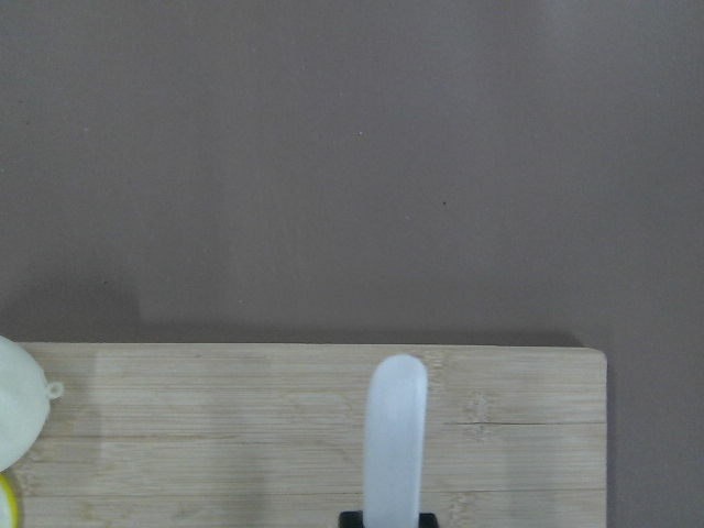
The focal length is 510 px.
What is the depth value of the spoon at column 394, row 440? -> Roughly 14.5 centimeters
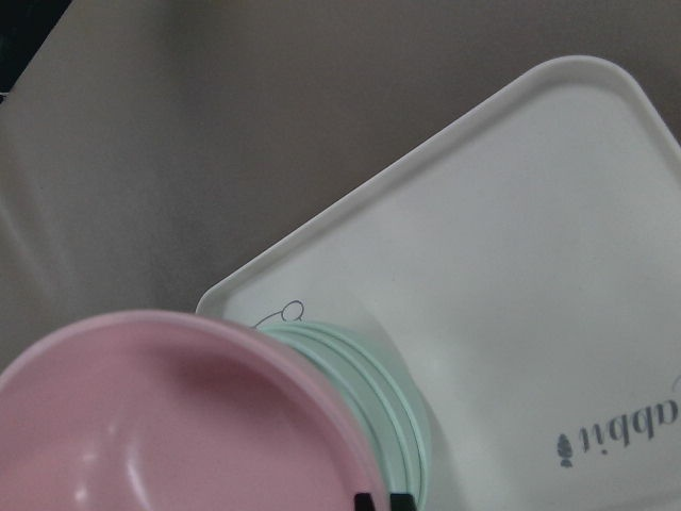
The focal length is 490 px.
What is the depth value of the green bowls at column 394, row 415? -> Roughly 25.4 centimeters
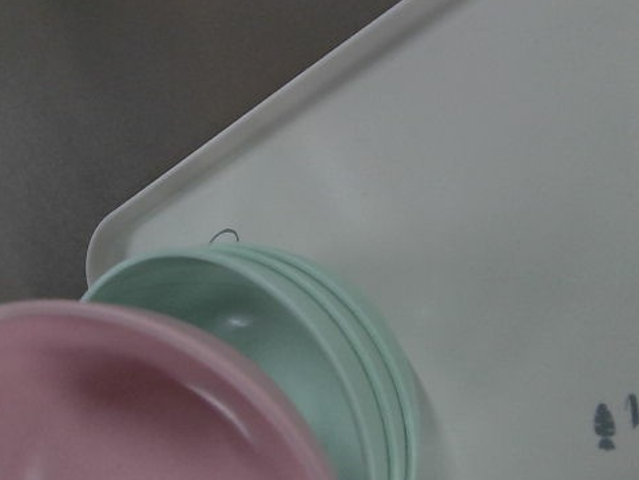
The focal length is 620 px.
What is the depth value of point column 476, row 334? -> Roughly 24.9 centimeters
